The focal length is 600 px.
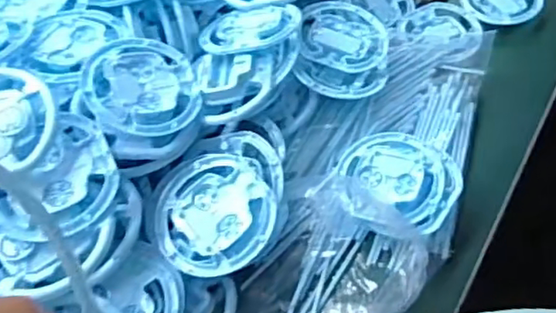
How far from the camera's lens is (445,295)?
541 mm

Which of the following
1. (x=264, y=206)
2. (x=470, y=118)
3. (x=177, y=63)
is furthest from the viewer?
(x=470, y=118)

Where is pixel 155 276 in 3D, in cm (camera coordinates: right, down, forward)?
(-10.1, 9.9, 53.3)

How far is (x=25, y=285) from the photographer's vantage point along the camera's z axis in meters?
0.490

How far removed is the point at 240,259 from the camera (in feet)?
1.716

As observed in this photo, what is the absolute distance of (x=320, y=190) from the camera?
60.1 cm

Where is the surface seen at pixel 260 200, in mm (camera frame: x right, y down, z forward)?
(-14, 37, 536)

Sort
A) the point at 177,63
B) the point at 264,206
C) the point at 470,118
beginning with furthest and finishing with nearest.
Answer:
the point at 470,118 > the point at 177,63 > the point at 264,206

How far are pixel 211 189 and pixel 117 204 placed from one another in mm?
79

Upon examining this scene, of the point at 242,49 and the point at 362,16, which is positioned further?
the point at 362,16

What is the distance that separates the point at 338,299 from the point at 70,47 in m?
0.342

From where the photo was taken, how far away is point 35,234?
501 mm

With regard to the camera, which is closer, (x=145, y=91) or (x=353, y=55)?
(x=145, y=91)

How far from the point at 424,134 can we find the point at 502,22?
0.220 m

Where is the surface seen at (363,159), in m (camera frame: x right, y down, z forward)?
(0.087, 0.003, 0.600)

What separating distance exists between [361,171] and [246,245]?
145 mm

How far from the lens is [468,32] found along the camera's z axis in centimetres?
72.3

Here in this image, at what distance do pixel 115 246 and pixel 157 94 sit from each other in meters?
0.138

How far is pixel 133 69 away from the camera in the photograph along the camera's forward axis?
56.3 centimetres

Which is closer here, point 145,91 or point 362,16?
point 145,91

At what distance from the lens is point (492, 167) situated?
612 mm

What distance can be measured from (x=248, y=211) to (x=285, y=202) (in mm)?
75

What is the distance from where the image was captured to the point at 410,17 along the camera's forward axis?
2.484ft
